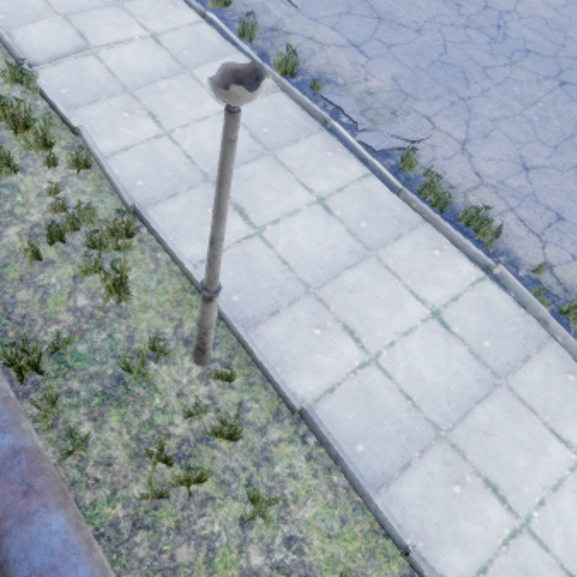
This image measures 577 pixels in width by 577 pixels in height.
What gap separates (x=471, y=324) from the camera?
20.9 ft

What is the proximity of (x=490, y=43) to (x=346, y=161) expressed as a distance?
4.53 metres

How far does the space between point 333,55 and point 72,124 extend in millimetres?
4388

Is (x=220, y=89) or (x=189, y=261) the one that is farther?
(x=189, y=261)

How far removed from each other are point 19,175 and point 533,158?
23.3 ft

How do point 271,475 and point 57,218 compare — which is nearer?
point 271,475

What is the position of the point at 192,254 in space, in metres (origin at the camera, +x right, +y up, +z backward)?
(-1.11, 0.40, -6.19)

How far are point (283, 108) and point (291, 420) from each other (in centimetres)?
466

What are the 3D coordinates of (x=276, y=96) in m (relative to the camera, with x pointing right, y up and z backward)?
(-0.20, 2.85, -8.03)

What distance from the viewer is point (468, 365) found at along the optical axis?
607 cm

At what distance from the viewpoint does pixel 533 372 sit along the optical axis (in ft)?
20.3

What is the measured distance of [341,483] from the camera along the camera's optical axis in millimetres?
5102

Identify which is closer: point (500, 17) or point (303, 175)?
point (303, 175)

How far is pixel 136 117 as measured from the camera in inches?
286

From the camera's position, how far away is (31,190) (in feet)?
20.5

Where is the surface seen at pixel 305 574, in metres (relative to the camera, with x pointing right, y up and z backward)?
(0.12, -2.36, -4.63)

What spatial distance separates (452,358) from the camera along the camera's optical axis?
19.9 ft

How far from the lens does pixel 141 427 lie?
5012 mm

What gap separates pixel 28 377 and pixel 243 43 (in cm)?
599

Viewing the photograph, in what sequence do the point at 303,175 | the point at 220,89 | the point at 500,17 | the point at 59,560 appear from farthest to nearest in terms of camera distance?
the point at 500,17 → the point at 303,175 → the point at 59,560 → the point at 220,89

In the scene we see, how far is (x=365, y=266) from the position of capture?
6566 mm

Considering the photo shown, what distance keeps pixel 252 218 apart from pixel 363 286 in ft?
5.11

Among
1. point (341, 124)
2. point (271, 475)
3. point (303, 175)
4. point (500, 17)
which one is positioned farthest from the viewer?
point (500, 17)
